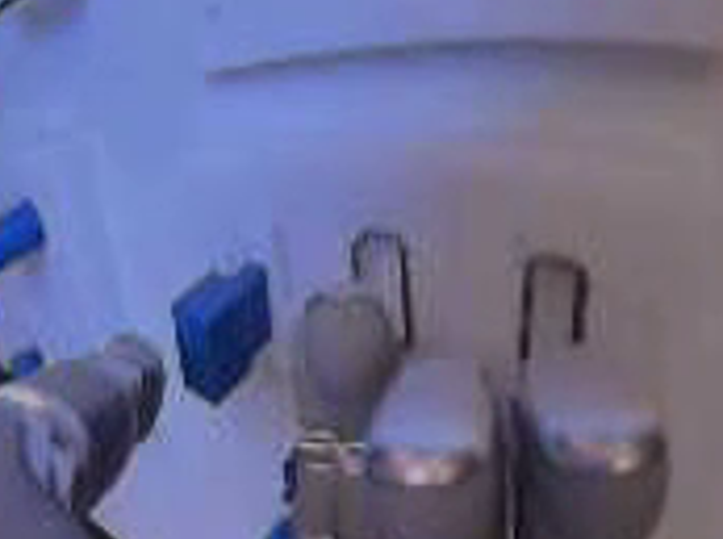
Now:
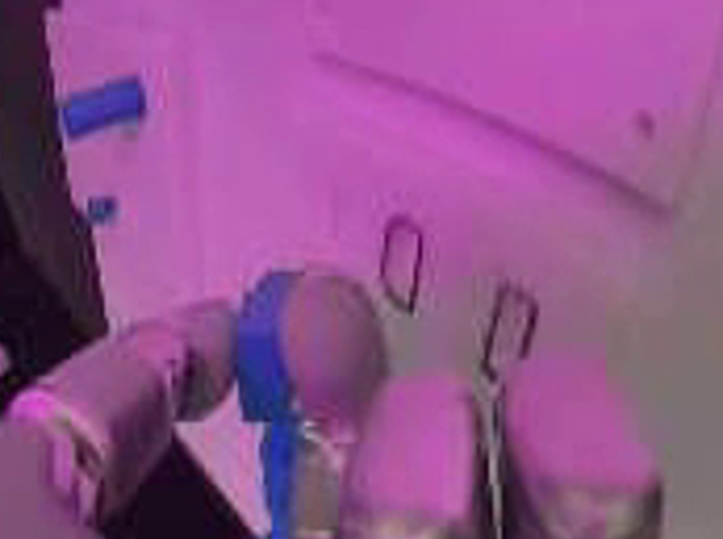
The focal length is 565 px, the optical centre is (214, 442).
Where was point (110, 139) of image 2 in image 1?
[13, 281]
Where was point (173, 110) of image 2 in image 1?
[73, 221]
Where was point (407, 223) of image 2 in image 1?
[380, 236]
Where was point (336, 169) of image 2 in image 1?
[272, 205]
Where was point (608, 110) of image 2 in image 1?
out of view
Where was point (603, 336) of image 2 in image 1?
[671, 266]
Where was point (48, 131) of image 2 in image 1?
out of view
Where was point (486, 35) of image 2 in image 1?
out of view
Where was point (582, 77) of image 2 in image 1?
out of view
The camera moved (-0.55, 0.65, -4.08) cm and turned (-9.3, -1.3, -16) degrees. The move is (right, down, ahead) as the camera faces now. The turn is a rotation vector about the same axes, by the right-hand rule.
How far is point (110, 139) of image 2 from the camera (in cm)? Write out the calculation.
In image 1: (13, 281)
Lens distortion: too large to triangulate
Estimated depth ~ 27.8 cm
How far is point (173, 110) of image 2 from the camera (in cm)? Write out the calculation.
In image 1: (73, 221)
Lens distortion: too large to triangulate
Estimated depth ~ 22.3 cm
